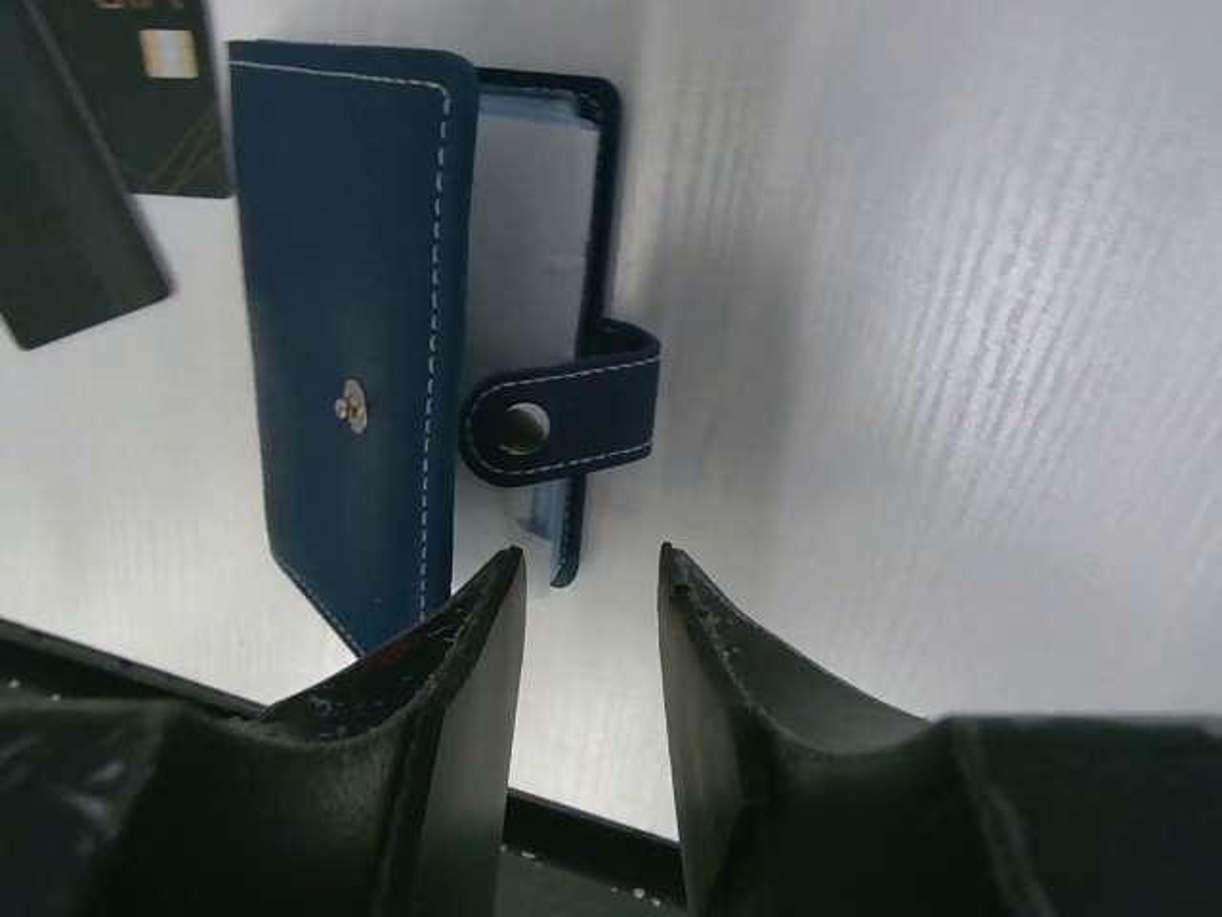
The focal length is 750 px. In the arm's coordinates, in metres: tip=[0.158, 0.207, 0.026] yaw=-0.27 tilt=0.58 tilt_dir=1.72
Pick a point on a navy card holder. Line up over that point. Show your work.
Navy card holder: at (388, 381)
Spot straight below the gripper: (614, 529)
Error right in the picture ≈ -0.024 m
Error up in the picture ≈ 0.043 m
Picture right, in the arm's axes = (cos(yaw), sin(yaw)) = (cos(-0.27), sin(-0.27)) = (0.964, -0.267)
Picture up, in the arm's axes = (-sin(yaw), cos(yaw)) = (0.267, 0.964)
Move = error right × picture right + error up × picture up = -0.024 × (0.964, -0.267) + 0.043 × (0.267, 0.964) = (-0.012, 0.048) m
Target = tip + move = (0.158, 0.207) + (-0.012, 0.048) = (0.146, 0.255) m
Distance to move = √((-0.012)² + 0.048²) = 0.049 m
Already lined up (within 0.02 m)? 0.049 ≥ 0.02, so no
